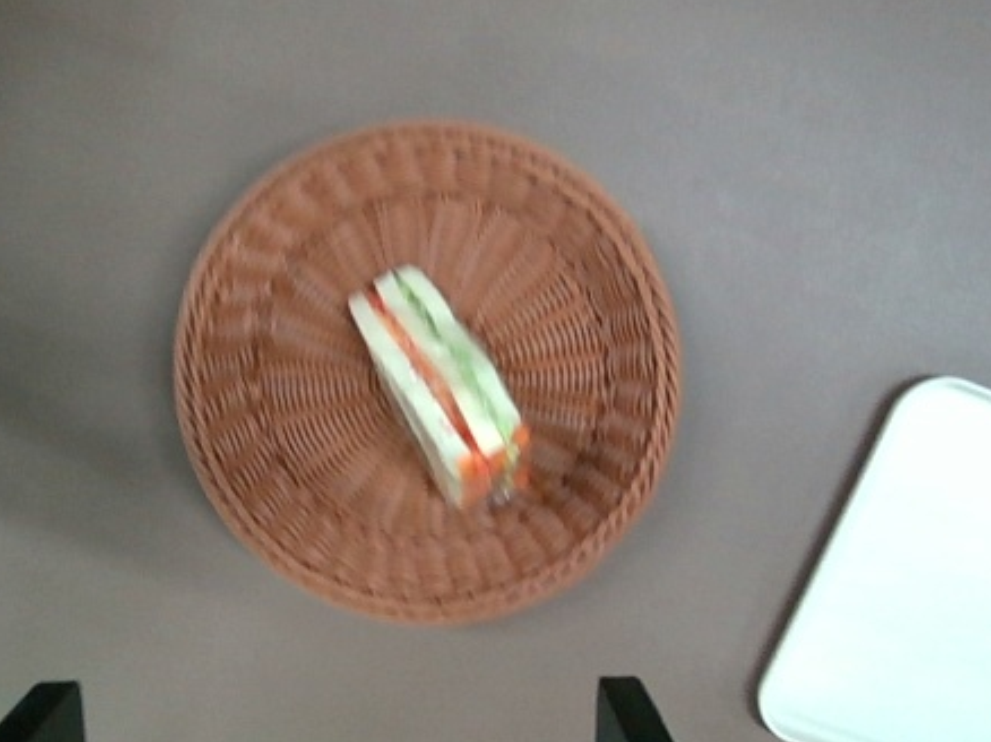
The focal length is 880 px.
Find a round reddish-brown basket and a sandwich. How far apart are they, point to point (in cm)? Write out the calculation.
Round reddish-brown basket: pixel (272, 435), depth ≈ 55.7 cm
Sandwich: pixel (442, 387), depth ≈ 45.6 cm
Difference in the image plane ≈ 11.2 cm
Depth difference = 55.7 - 45.6 = 10.1 cm
Straight-line distance = √(difference in the image plane² + depth difference²) = √(11.2² + 10.1²) = 15.1 cm
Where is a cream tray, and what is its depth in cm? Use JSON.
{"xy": [974, 639], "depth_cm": 58.2}
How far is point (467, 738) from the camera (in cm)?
61.1
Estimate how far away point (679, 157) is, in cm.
53.4
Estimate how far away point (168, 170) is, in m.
0.55
